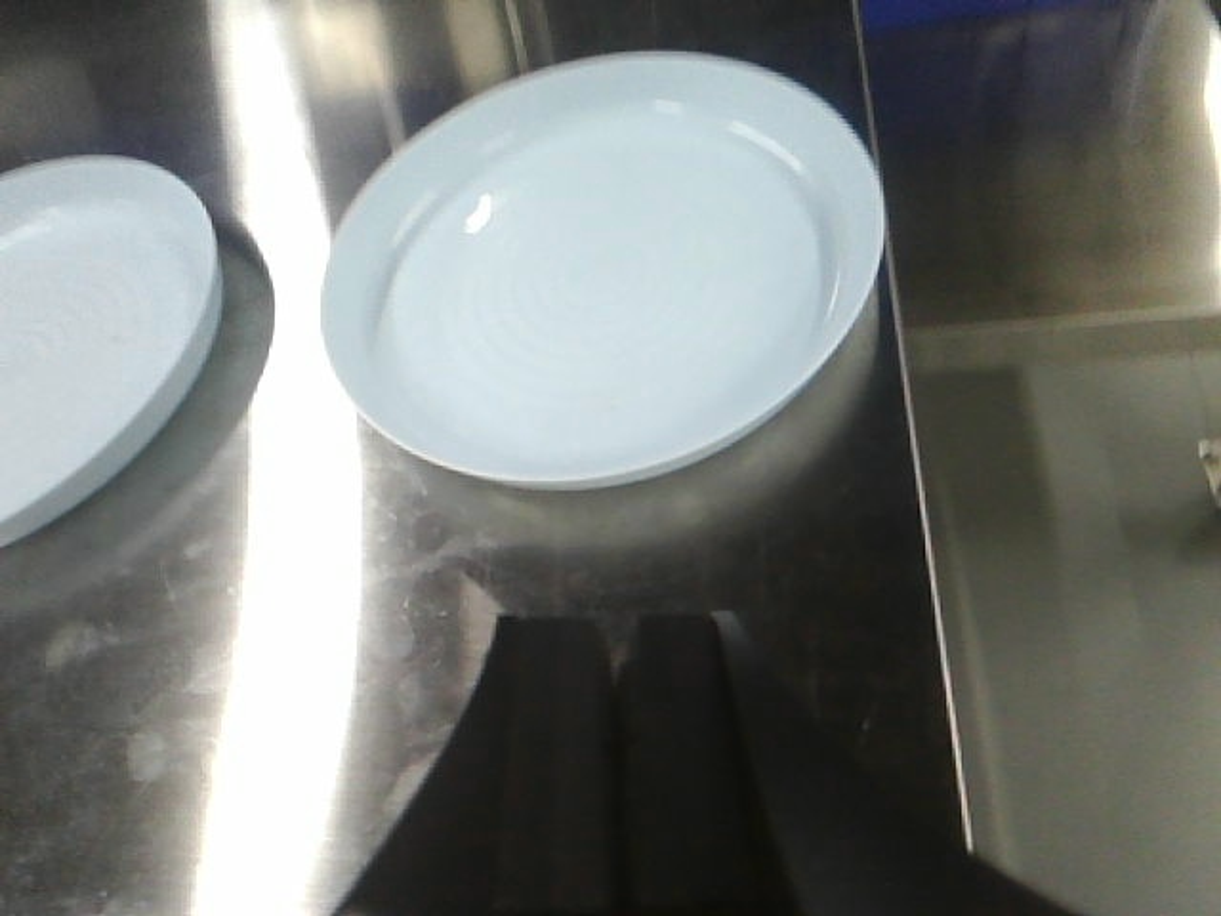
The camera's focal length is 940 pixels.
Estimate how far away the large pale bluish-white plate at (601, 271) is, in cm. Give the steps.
Real size ~ 17.9 cm
Edges: (327, 340), (881, 202)
Size in pixels = sqrt((881 - 327)**2 + (340 - 202)**2) = 571 px
Distance from the camera = focal length * real size / size in pixels = 940 * 17.9 / 571 = 29.5 cm
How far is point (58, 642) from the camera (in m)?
0.278
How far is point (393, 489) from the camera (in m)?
0.288
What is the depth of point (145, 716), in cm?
26.0
